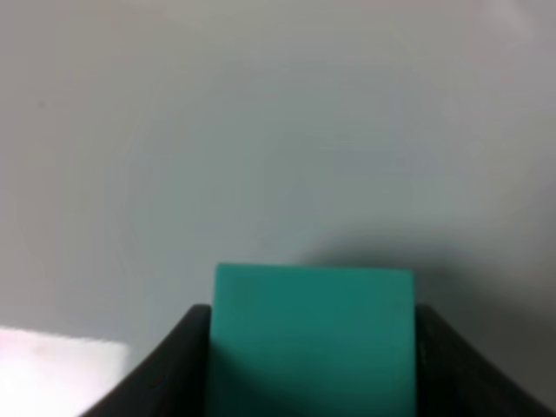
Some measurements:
Q1. Can you tell how far the teal cube at pixel (x=314, y=334) is from the camera, in inches? Tell me briefly.
A1. 4.0 inches from the camera.

Q2. How far is the teal cube at pixel (x=314, y=334) from pixel (x=117, y=28), in inches? Tell me briefly.
A2. Somewhere around 4.4 inches.

Q3. How far into the scene is pixel (x=148, y=173), counting from the camera, in inches? Tell me briefly.
A3. Close to 6.0 inches.

Q4. camera to pixel (x=69, y=333) distance pls
[inches] Tell me briefly.
A4. 5.8 inches, roughly.

Q5. Give the 3D distance separating pixel (x=69, y=333) and pixel (x=496, y=208). [inches] Tell me briefly.
A5. Approximately 4.8 inches.

Q6. Does the gap between the lens and pixel (x=117, y=28) exceed 10 inches?
A6. no

Q7. What's the distance to pixel (x=204, y=141) from the camera position, in inches? Tell me briefly.
A7. Pixel (x=204, y=141) sits about 6.0 inches away.

